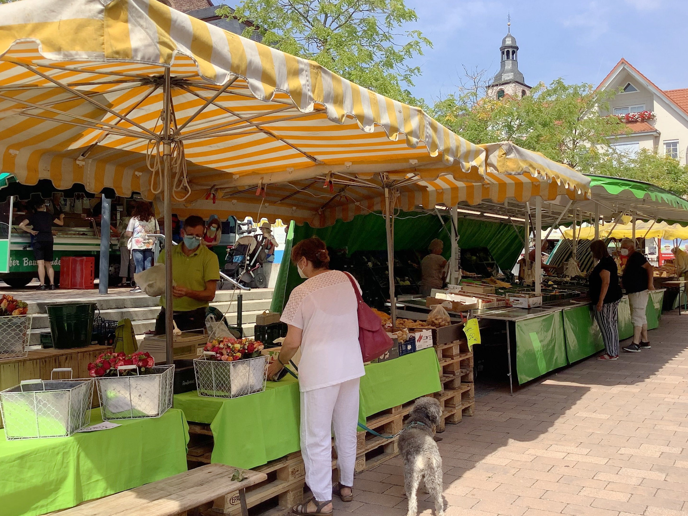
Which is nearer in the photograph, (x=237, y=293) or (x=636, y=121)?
(x=237, y=293)

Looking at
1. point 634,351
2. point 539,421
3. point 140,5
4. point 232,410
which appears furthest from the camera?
point 634,351

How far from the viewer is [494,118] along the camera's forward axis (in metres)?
25.2

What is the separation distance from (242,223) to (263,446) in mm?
12450

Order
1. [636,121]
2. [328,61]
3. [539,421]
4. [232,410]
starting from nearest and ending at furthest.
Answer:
[232,410] < [539,421] < [328,61] < [636,121]

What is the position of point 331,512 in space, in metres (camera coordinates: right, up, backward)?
(-0.08, -1.67, -3.99)

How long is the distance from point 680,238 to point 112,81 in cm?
2211

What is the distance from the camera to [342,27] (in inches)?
769

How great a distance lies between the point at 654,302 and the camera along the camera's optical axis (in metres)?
13.6

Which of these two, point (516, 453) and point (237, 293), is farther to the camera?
point (237, 293)

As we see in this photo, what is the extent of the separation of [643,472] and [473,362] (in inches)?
105

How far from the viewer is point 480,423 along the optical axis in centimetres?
641

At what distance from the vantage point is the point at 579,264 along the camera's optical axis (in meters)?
16.1

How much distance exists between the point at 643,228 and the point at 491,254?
8.08 metres

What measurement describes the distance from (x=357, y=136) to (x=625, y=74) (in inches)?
1709

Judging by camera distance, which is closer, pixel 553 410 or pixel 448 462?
pixel 448 462

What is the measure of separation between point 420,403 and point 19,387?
2.73m

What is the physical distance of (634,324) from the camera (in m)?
11.0

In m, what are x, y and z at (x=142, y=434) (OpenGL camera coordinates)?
(-1.04, -0.91, -3.14)

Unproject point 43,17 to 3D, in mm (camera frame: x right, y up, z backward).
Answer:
(-1053, 843, -2131)

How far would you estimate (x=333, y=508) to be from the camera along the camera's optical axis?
4176 millimetres

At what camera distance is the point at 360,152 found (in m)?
5.12

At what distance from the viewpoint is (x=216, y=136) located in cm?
405
